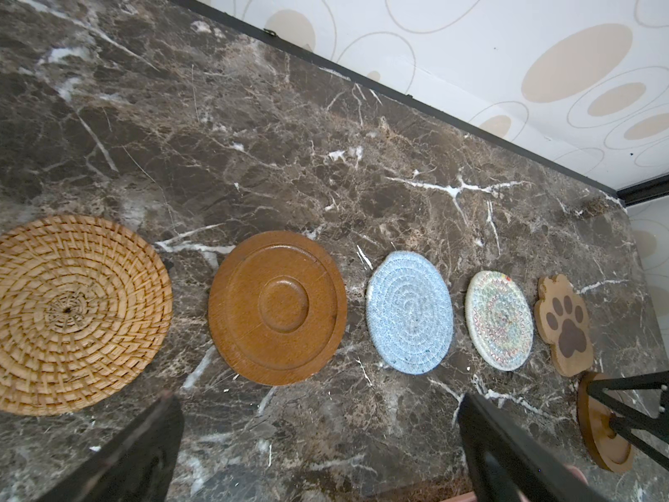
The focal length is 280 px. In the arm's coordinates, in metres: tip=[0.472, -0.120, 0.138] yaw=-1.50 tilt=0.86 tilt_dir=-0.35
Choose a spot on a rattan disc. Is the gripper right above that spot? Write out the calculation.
Rattan disc: pixel (52, 313)
Going straight down, the gripper lands at: (248, 378)
Gap right in the image ≈ -0.115 m
Gap up in the image ≈ 0.038 m
Image right, in the arm's axes = (cos(yaw), sin(yaw)) = (cos(-1.50), sin(-1.50)) = (0.071, -0.997)
Image up, in the arm's axes = (-sin(yaw), cos(yaw)) = (0.997, 0.071)
Move = gap right · image right + gap up · image up = -0.115 · (0.071, -0.997) + 0.038 · (0.997, 0.071) = (0.030, 0.117) m
Target = tip + move = (0.472, -0.120) + (0.030, 0.117) = (0.502, -0.003) m
Distance to move = √(0.030² + 0.117²) = 0.121 m
Lined up (within 0.02 m)? 0.121 ≥ 0.02, so no
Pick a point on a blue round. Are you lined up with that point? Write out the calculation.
Blue round: pixel (409, 313)
Going straight down, the gripper lands at: (248, 378)
Gap right in the image ≈ 0.150 m
Gap up in the image ≈ 0.047 m
Image right, in the arm's axes = (cos(yaw), sin(yaw)) = (cos(-1.50), sin(-1.50)) = (0.071, -0.997)
Image up, in the arm's axes = (-sin(yaw), cos(yaw)) = (0.997, 0.071)
Move = gap right · image right + gap up · image up = 0.150 · (0.071, -0.997) + 0.047 · (0.997, 0.071) = (0.058, -0.146) m
Target = tip + move = (0.472, -0.120) + (0.058, -0.146) = (0.530, -0.266) m
Distance to move = √(0.058² + (-0.146)²) = 0.157 m
Lined up (within 0.02 m)? 0.157 ≥ 0.02, so no
